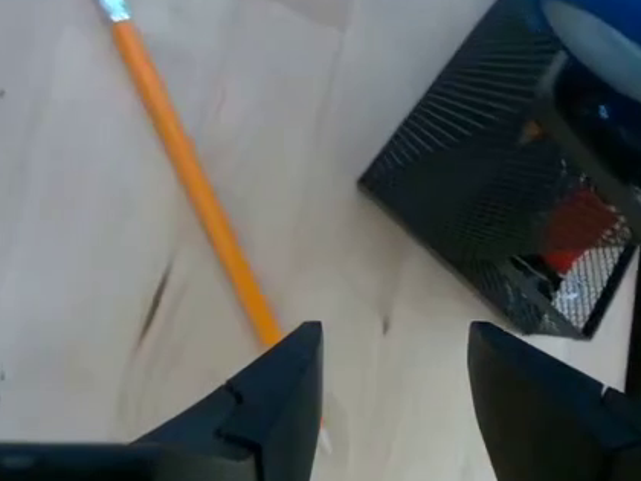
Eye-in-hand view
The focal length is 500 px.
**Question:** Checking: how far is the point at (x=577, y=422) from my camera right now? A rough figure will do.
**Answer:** 6 cm

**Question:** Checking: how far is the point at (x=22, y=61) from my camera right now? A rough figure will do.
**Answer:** 16 cm

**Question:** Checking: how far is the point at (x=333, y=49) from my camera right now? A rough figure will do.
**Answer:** 21 cm

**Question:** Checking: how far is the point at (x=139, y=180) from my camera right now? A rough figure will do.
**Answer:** 17 cm

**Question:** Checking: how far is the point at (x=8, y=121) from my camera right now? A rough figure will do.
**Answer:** 16 cm

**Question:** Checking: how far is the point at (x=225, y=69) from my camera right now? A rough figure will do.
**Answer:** 19 cm

